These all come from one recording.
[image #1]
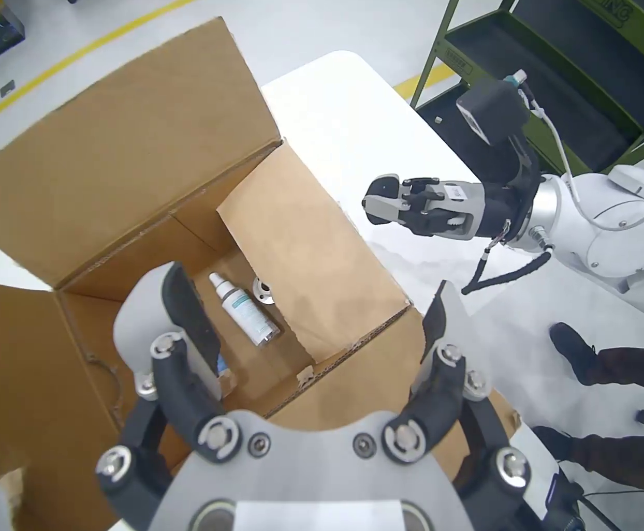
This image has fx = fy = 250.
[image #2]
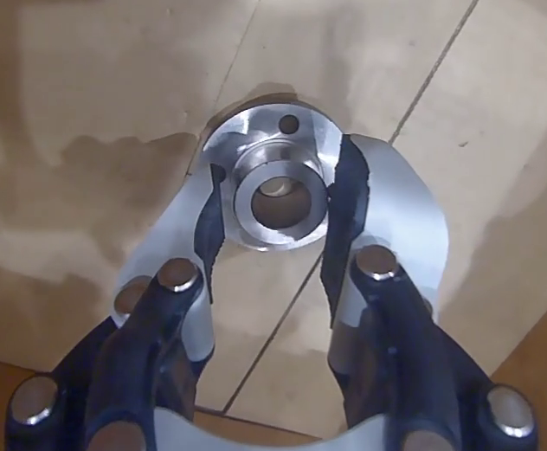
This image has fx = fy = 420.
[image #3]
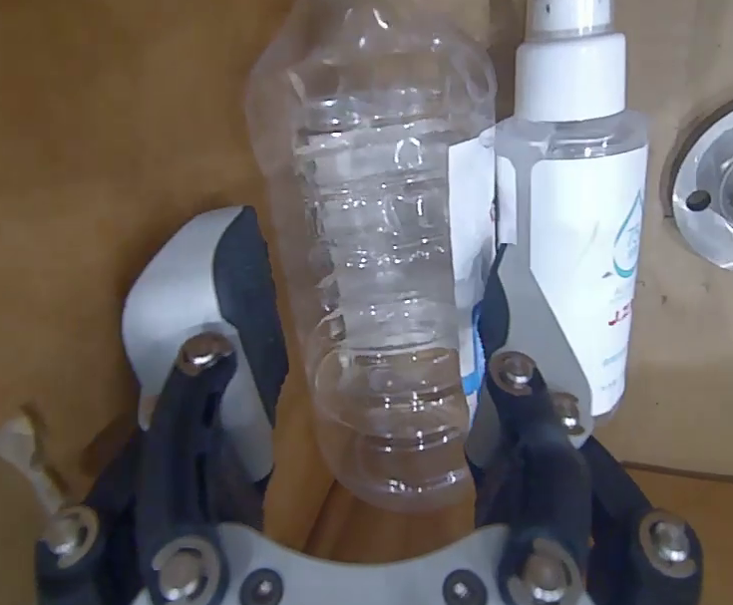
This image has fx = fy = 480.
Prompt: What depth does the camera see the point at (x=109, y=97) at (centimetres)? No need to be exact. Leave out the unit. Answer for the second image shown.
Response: 13

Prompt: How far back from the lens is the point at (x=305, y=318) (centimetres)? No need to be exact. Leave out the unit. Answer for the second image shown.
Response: 18

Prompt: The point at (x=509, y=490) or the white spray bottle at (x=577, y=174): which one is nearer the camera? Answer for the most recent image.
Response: point at (x=509, y=490)

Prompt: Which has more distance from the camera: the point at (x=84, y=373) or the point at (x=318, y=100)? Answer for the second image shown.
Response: point at (x=318, y=100)

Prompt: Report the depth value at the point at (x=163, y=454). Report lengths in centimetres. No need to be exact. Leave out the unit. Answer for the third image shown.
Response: 8

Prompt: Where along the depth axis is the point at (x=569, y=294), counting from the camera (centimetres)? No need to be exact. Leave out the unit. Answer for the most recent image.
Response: 14

